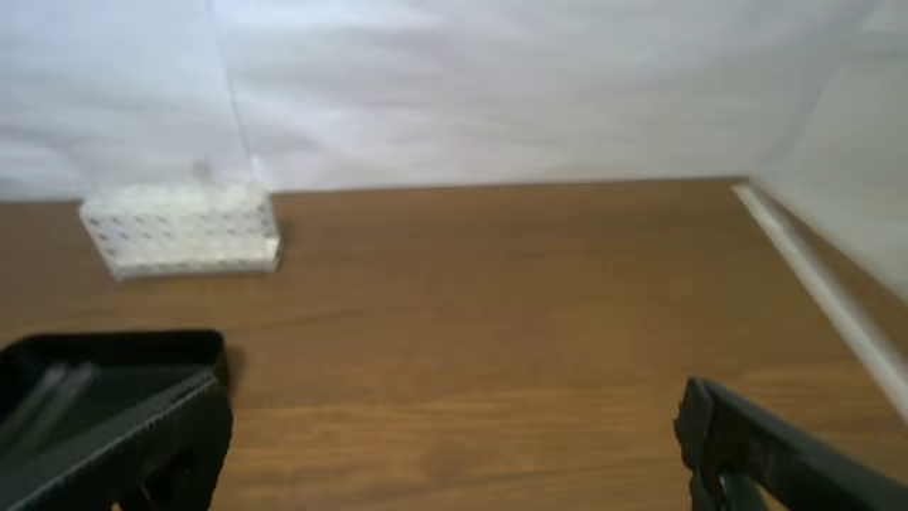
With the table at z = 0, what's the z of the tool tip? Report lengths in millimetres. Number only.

253

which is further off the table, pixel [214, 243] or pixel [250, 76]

pixel [250, 76]

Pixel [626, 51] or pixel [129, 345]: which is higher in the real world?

pixel [626, 51]

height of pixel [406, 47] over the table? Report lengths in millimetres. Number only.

193

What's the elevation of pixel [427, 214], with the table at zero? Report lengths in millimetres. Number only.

0

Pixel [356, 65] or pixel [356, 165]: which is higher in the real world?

pixel [356, 65]

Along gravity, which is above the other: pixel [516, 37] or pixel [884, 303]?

pixel [516, 37]

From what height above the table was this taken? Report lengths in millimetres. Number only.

338

